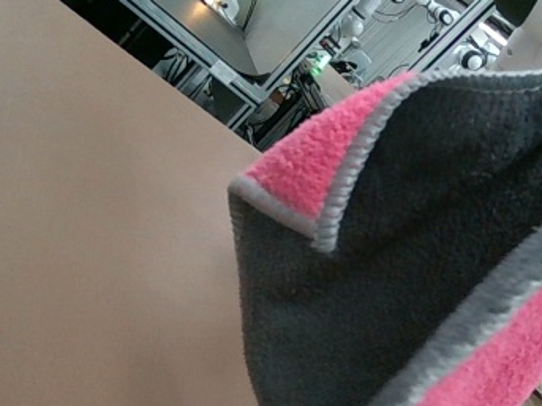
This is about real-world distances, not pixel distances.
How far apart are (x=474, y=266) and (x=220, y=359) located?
631 millimetres

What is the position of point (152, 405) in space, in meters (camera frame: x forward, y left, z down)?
(0.633, 0.118, 0.205)

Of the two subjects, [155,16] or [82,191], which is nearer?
[82,191]

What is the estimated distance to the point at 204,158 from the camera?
4.261 ft

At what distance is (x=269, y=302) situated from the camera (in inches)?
8.14

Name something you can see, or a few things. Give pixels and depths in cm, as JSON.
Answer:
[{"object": "towel", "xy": [487, 193], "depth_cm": 18.3}]

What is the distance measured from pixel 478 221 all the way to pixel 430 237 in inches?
0.61

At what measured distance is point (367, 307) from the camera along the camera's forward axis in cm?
19.4

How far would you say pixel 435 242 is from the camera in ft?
0.615

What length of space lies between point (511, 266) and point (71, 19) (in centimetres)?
135.3

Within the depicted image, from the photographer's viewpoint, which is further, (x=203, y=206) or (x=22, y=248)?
(x=203, y=206)

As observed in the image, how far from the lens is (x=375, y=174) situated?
7.23 inches

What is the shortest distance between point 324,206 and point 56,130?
813 mm

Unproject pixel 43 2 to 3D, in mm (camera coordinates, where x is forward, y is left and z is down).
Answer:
(1316, 446, -398)

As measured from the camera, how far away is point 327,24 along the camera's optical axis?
2.143m

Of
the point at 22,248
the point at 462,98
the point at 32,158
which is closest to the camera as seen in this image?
the point at 462,98

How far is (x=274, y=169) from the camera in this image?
0.195 m

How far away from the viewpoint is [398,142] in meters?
0.180
